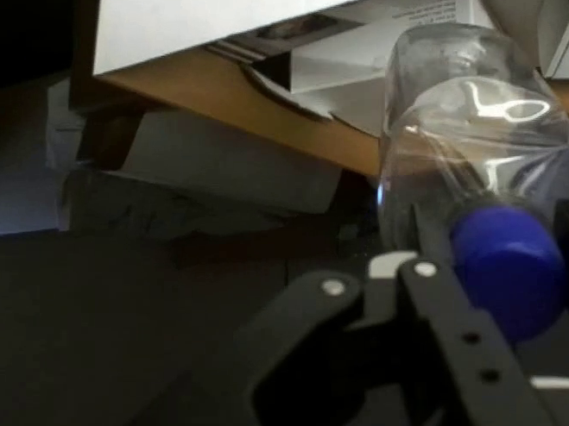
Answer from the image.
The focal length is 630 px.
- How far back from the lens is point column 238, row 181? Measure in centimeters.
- 253.6 centimeters
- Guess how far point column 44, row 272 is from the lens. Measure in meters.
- 3.252 meters
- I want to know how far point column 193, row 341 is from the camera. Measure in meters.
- 3.639 meters
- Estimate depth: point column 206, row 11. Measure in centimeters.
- 30.1 centimeters
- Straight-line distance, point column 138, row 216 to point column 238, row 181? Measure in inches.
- 32.0 inches
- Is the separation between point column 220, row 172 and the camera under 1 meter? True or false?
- False
